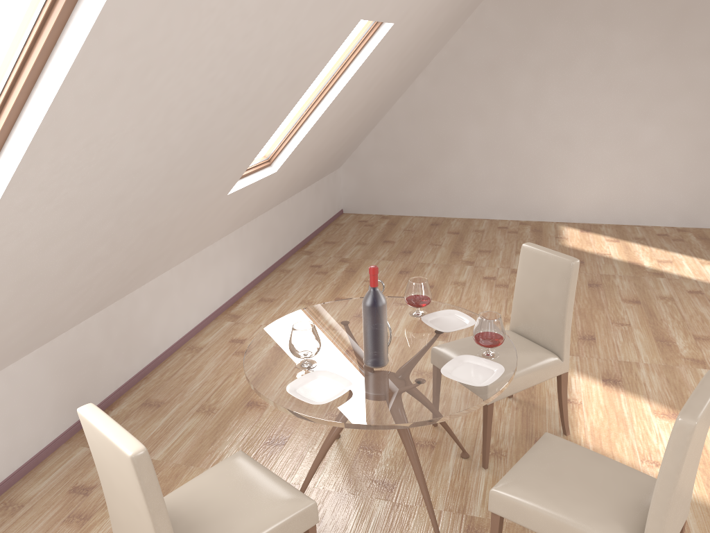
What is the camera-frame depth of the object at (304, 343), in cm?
259.1
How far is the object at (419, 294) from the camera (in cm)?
304.7
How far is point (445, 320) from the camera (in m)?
2.938
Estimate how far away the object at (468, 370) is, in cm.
249.1
